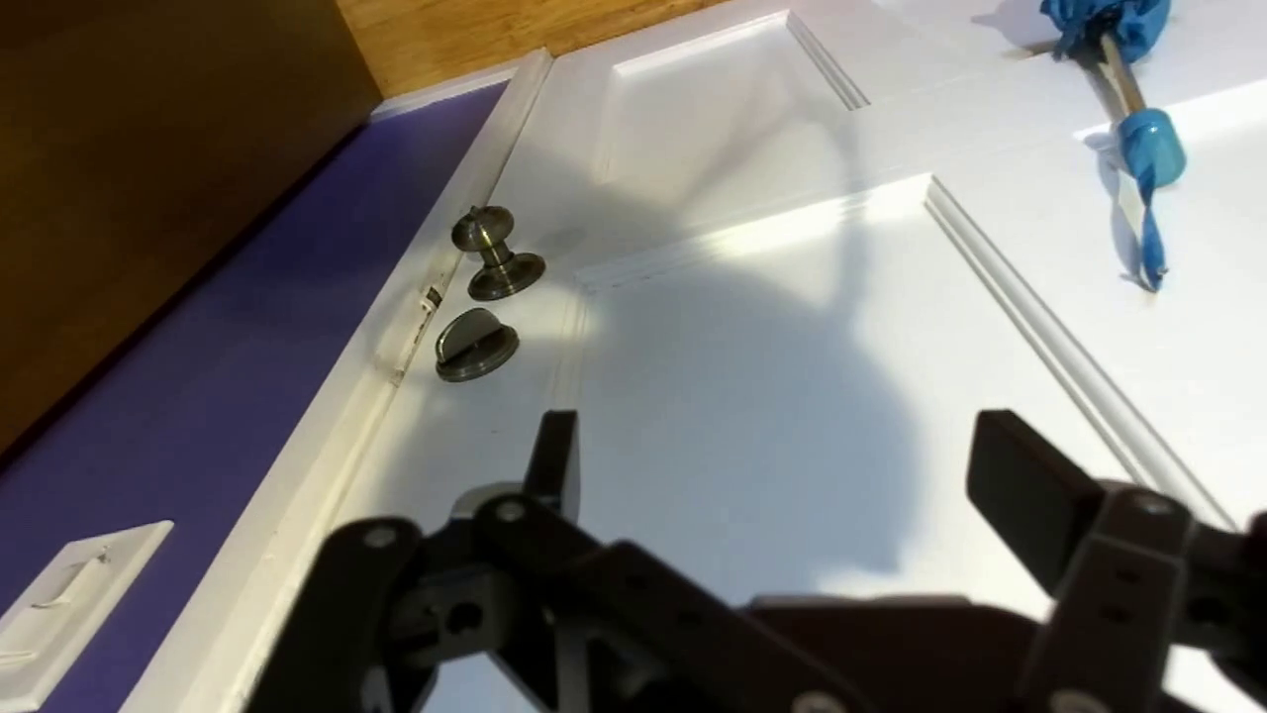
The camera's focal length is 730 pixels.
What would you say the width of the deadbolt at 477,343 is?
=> roughly 2.2 in
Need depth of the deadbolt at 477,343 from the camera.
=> roughly 20.5 in
